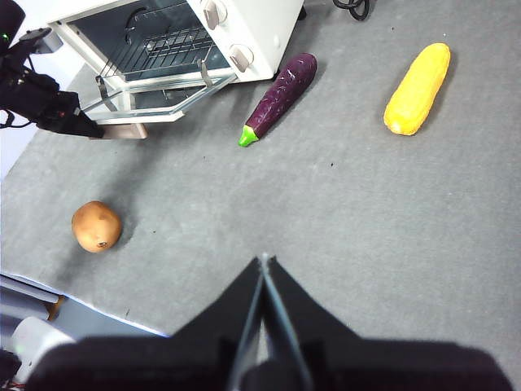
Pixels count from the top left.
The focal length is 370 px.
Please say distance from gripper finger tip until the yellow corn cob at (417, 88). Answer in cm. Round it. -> The yellow corn cob at (417, 88) sits 36 cm from the gripper's fingertips.
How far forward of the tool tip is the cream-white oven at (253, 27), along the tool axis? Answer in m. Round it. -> Along the gripper's pointing direction, the cream-white oven at (253, 27) lies ahead of the fingertips by 0.43 m.
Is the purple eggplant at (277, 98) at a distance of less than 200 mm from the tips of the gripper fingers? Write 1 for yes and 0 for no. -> 0
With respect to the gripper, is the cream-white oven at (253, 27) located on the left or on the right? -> The cream-white oven at (253, 27) is positioned to the gripper's left.
